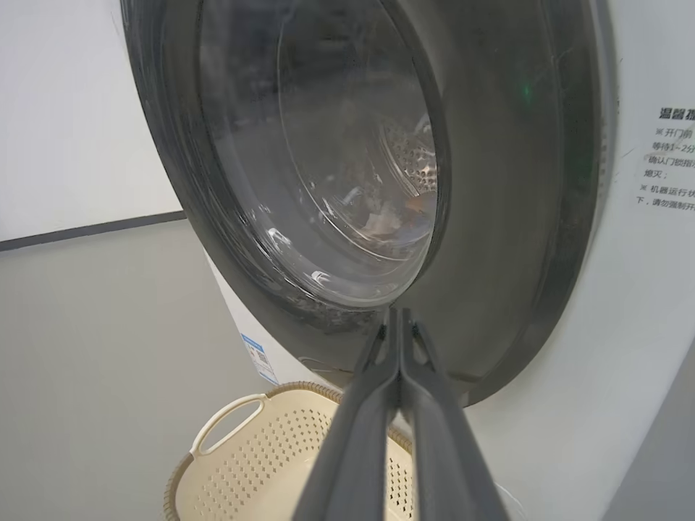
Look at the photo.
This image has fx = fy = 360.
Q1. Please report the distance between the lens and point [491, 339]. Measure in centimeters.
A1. Close to 20.9 cm.

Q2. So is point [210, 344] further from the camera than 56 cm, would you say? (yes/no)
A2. yes

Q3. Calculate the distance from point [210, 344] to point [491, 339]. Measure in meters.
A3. It's about 0.745 m.

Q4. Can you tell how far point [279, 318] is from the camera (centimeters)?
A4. Approximately 41.3 cm.

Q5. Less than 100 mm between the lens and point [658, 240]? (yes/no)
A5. no

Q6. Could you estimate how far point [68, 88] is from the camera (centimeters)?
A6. It's about 128.5 cm away.

